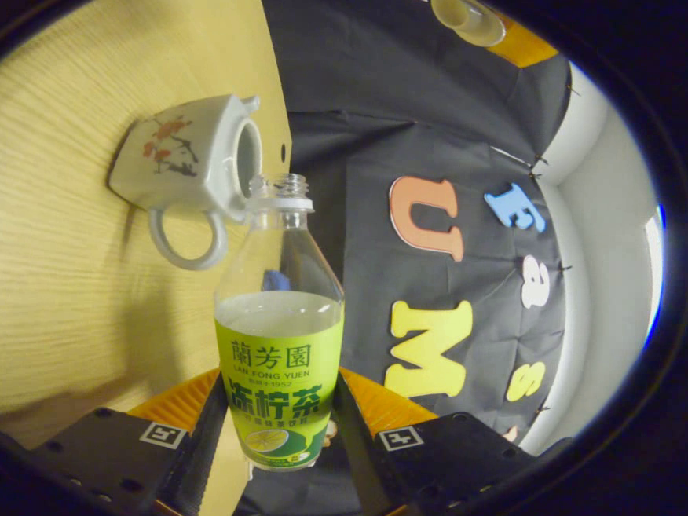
(1) I'm trying to tell which is farther from the camera, point (314, 370) or point (386, 265).
Solution: Point (386, 265) is the more distant one.
(2) I'm trying to tell which is farther from the camera, point (404, 393) or point (383, 427).
Solution: Point (404, 393) is the more distant one.
(3) How far is point (421, 307) to point (409, 351), in mm?
Solution: That's roughly 151 mm.
(4) Compute the norm of the vector from point (404, 393) to point (383, 427). Give it in mm.
Solution: Best guess: 689 mm.
(5) Tell me the distance from the viewpoint to point (409, 351). Give it in mm.
Solution: The camera is 675 mm from point (409, 351).
(6) How far does point (421, 307) lie from the point of view of this shot, in mm?
Solution: Maybe 729 mm.
